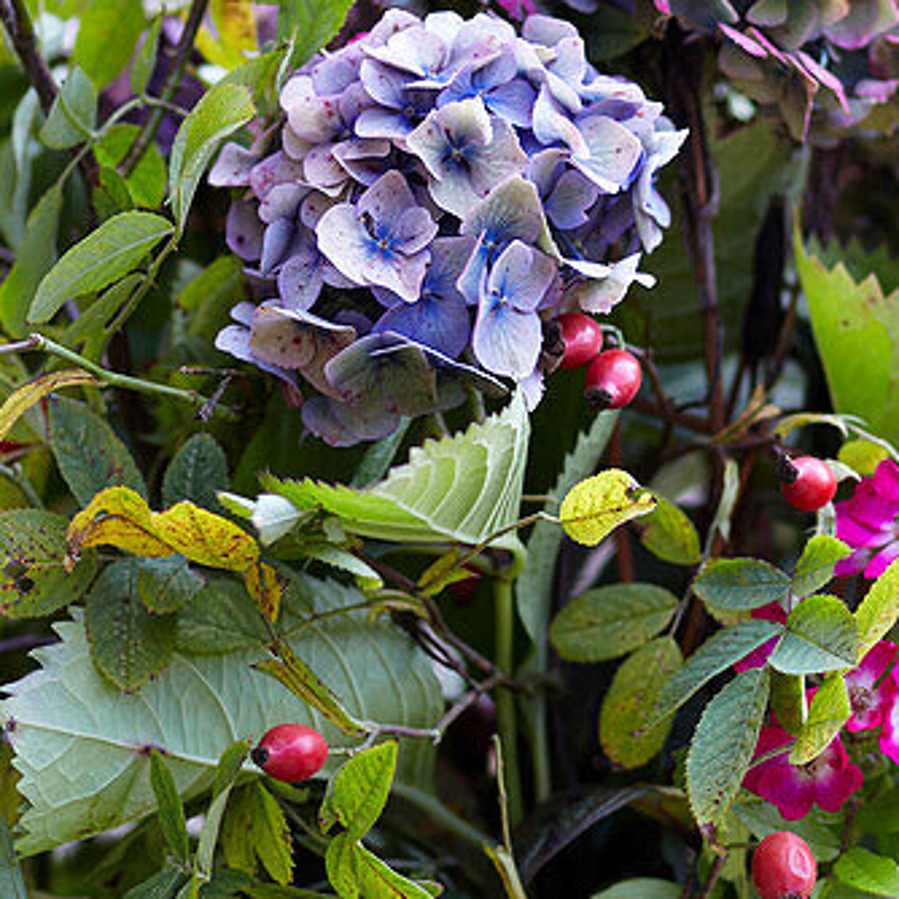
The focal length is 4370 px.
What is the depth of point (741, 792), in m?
1.135
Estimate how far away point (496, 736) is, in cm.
122.0
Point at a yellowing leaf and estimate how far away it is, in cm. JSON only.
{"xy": [170, 539], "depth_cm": 109.3}
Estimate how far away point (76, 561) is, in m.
1.132
